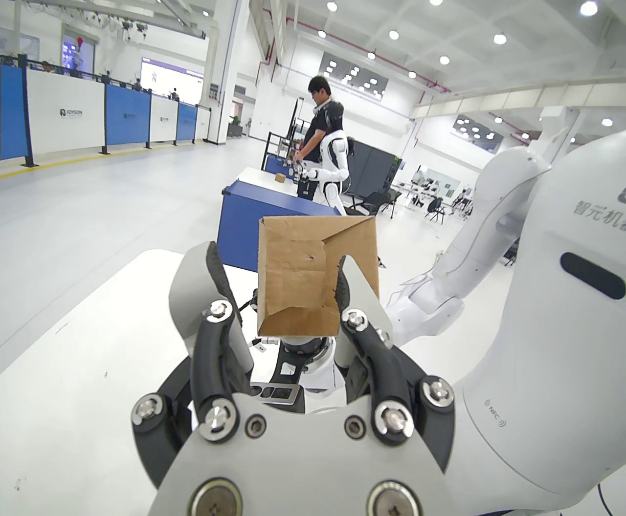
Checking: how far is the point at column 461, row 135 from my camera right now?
Approximately 638 cm

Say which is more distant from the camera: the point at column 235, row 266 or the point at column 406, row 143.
The point at column 406, row 143

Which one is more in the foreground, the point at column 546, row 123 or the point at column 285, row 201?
The point at column 285, row 201

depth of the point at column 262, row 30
Approximately 602 cm

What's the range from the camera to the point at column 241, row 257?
Approximately 124 cm

